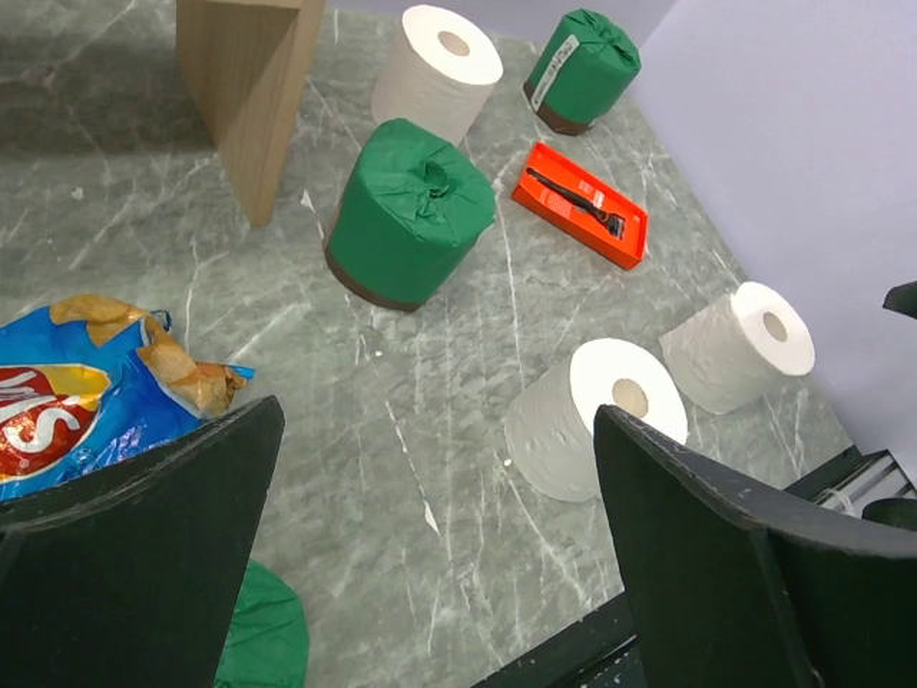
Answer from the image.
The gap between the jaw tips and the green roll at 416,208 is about 11 inches.
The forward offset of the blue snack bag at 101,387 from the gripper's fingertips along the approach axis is 3 inches.
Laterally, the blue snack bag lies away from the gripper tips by 7 inches left.
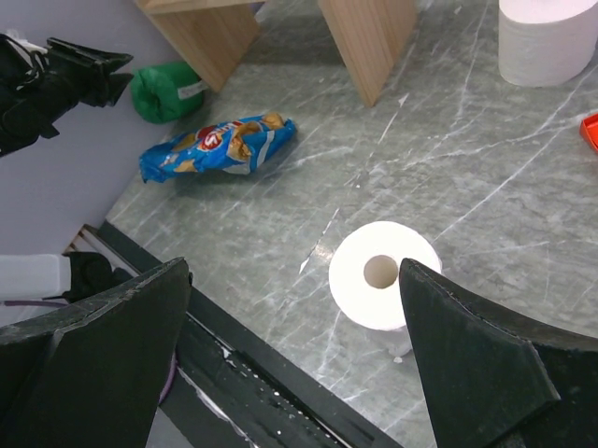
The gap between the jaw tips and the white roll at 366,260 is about 9 inches.
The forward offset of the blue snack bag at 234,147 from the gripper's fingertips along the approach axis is 14 inches.
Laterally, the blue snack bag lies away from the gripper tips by 4 inches left.
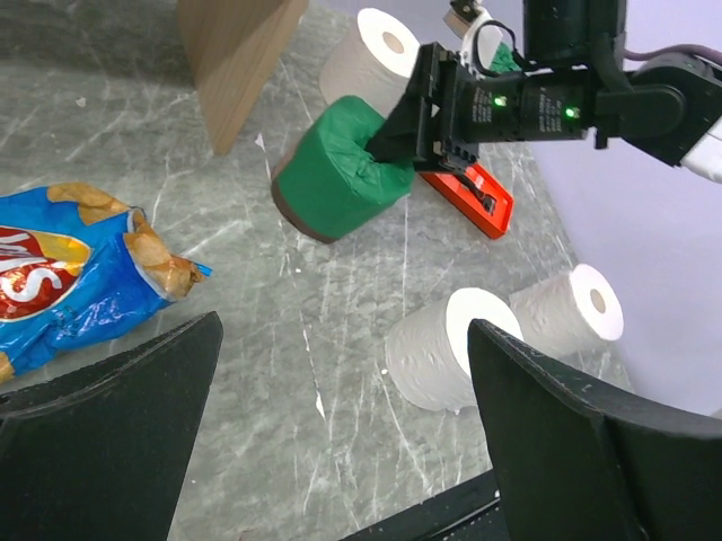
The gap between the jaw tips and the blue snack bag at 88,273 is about 8 inches.
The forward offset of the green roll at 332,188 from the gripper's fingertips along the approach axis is 10 inches.
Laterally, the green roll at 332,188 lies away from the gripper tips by 1 inch left.
